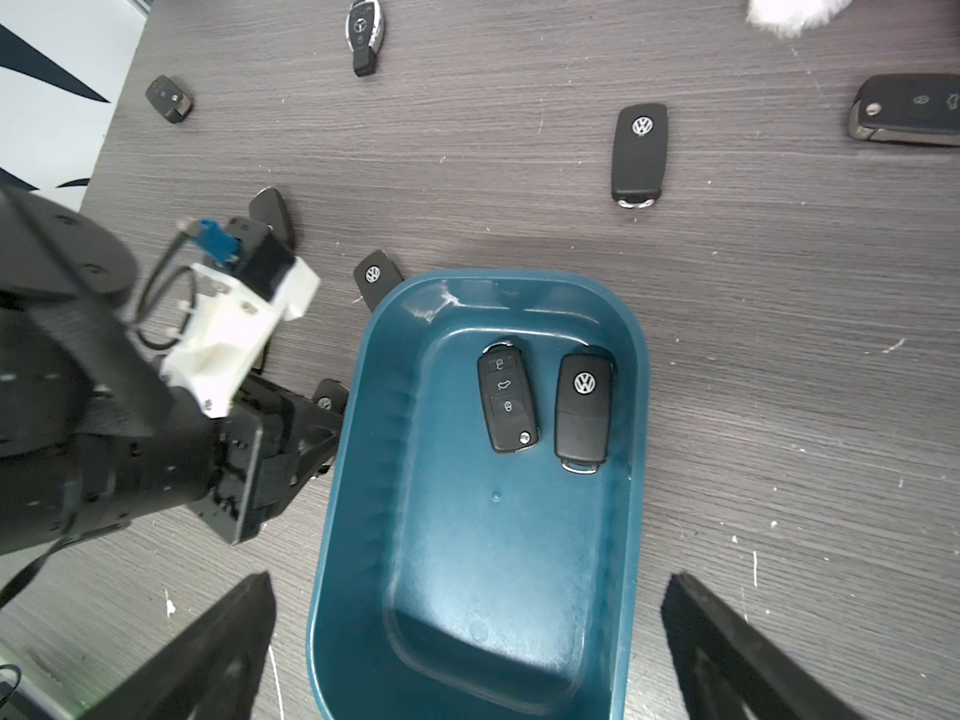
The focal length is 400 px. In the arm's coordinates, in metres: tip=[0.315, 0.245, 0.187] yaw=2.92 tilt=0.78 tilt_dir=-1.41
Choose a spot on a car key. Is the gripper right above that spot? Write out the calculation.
Car key: pixel (951, 111)
Going straight down, the gripper lands at: (575, 517)
Gap right in the image ≈ 0.214 m
Gap up in the image ≈ 0.208 m
Image right, in the arm's axes = (cos(yaw), sin(yaw)) = (cos(2.92), sin(2.92)) = (-0.976, 0.220)
Image up, in the arm's axes = (-sin(yaw), cos(yaw)) = (-0.220, -0.976)
Move = gap right · image right + gap up · image up = 0.214 · (-0.976, 0.220) + 0.208 · (-0.220, -0.976) = (-0.255, -0.156) m
Goal = tip + move = (0.315, 0.245) + (-0.255, -0.156) = (0.060, 0.089) m
Length of the move = √((-0.255)² + (-0.156)²) = 0.299 m
Lined up (within 0.02 m)? 0.299 ≥ 0.02, so no
